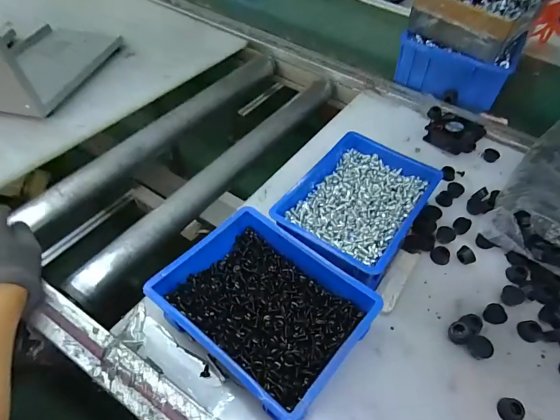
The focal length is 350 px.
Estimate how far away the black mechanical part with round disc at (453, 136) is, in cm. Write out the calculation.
Endpoints: (425, 126), (475, 148)
Physical size ≈ 9.1 cm
Apparent size = √((475 − 425)² + (148 − 126)²) = 55 px
Depth = focal length × physical size / apparent size = 350 × 9.1 / 55 = 57.9 cm
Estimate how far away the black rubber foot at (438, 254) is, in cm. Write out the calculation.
Endpoints: (429, 255), (450, 255)
Physical size ≈ 2.7 cm
Apparent size = 450 − 429 = 21 px
Depth = focal length × physical size / apparent size = 350 × 2.7 / 21 = 45.0 cm
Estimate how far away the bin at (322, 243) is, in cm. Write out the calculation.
Endpoints: (385, 146), (319, 254)
Physical size ≈ 16.5 cm
Apparent size = √((385 − 319)² + (254 − 146)²) = 127 px
Depth = focal length × physical size / apparent size = 350 × 16.5 / 127 = 45.5 cm
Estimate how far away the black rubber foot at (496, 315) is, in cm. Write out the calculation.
Endpoints: (482, 314), (507, 314)
Physical size ≈ 2.9 cm
Apparent size = 507 − 482 = 25 px
Depth = focal length × physical size / apparent size = 350 × 2.9 / 25 = 40.6 cm
